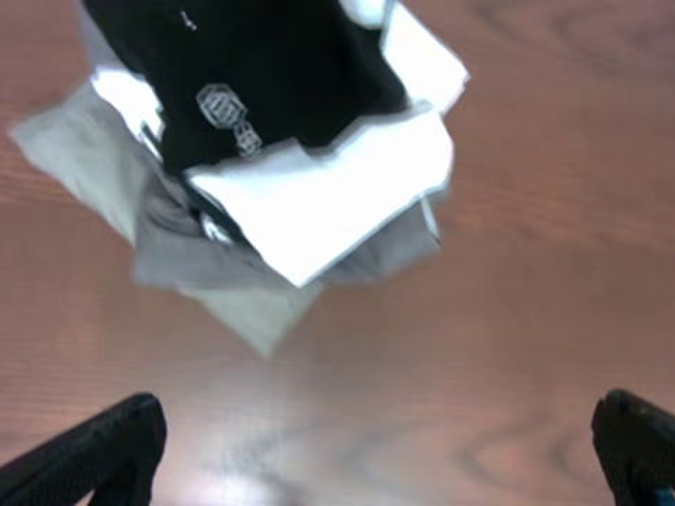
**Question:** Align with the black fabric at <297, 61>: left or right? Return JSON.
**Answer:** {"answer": "left"}

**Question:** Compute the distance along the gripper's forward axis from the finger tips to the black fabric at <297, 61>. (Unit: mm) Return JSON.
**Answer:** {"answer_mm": 230}

